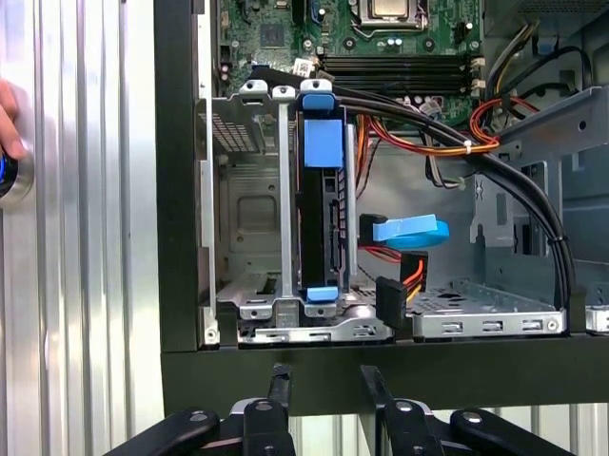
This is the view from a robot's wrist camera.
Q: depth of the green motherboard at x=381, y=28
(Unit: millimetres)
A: approximately 346 millimetres
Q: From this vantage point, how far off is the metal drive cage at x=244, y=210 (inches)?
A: approximately 14.0 inches
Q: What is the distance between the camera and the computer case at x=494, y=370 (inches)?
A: approximately 7.6 inches
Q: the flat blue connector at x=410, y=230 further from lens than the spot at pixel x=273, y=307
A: no
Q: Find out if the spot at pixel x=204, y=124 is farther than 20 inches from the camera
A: no
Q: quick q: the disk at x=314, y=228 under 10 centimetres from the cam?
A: no
